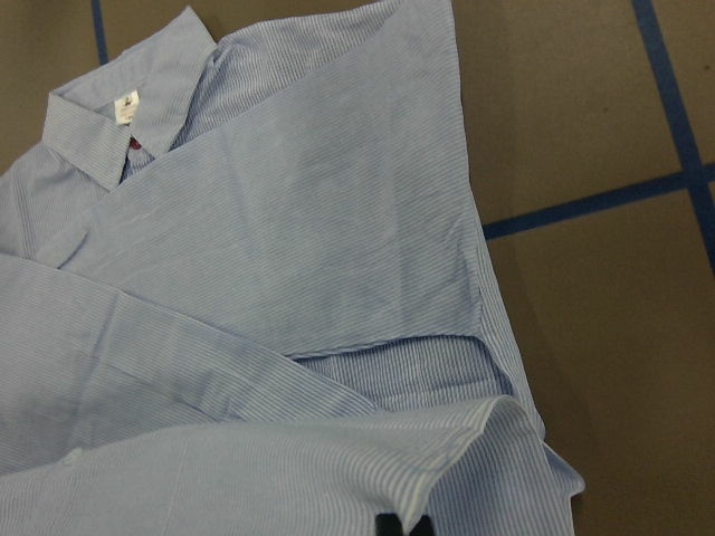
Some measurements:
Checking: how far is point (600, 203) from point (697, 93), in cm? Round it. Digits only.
8
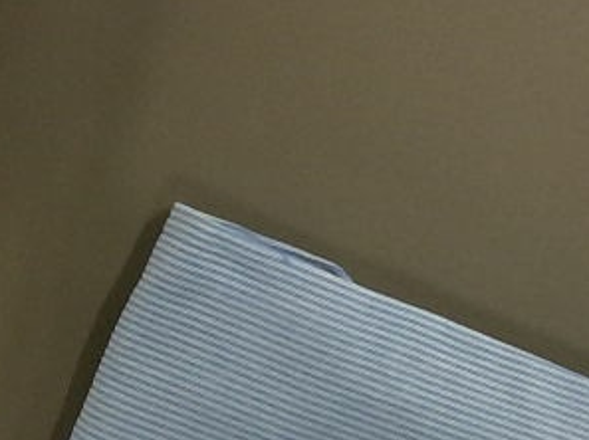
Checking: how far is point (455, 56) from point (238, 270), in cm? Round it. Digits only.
10
